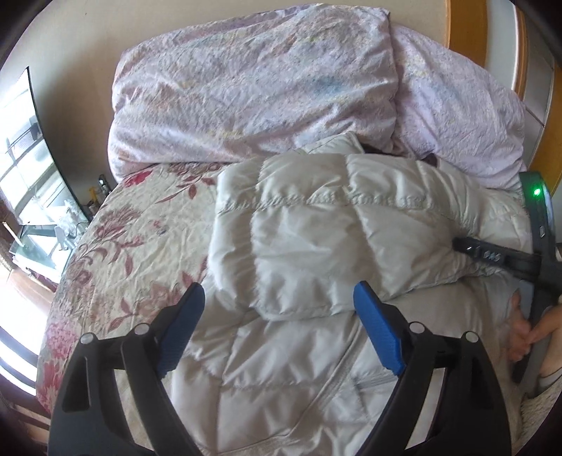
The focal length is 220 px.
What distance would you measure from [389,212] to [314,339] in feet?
0.436

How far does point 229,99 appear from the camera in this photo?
33.0 cm

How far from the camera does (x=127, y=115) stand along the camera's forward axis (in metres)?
0.330

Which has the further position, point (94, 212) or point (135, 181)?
point (94, 212)

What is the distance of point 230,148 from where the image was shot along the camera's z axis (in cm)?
35.1

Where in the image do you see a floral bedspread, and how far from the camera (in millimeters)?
(129, 239), 262 millimeters

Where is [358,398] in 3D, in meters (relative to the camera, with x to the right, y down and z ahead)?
(0.057, 0.123, 0.112)

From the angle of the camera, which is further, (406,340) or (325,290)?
(325,290)

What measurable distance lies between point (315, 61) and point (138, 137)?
1.211ft

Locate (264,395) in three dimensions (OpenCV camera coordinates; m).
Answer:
(-0.011, 0.119, 0.120)

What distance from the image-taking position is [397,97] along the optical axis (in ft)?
1.097

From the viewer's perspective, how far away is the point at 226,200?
0.710 feet

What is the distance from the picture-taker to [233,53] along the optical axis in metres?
0.286

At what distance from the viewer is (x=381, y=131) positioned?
328mm

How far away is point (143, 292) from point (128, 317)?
0.121 feet

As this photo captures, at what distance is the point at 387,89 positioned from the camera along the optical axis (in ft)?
0.988

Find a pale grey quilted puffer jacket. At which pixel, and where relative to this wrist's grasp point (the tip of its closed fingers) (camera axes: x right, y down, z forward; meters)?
(316, 245), offset (0.030, -0.021, 0.043)

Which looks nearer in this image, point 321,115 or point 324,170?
point 324,170

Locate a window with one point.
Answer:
(21, 168)

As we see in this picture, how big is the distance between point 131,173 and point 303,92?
40.1 cm
